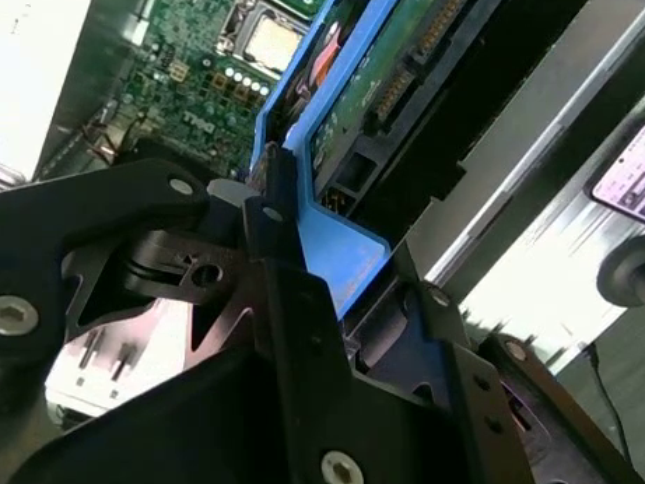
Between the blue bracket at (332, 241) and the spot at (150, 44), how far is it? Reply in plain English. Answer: Straight-line distance, the spot at (150, 44) to the blue bracket at (332, 241): 333 mm.
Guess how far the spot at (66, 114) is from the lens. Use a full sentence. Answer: Judging by eye, the spot at (66, 114) is 316 mm from the camera.
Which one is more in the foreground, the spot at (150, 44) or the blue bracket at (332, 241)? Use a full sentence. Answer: Looking at the spot at (150, 44) and the blue bracket at (332, 241), what sits nearer the lens is the blue bracket at (332, 241).
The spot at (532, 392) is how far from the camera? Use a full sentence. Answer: The spot at (532, 392) has a depth from the camera of 114 mm.
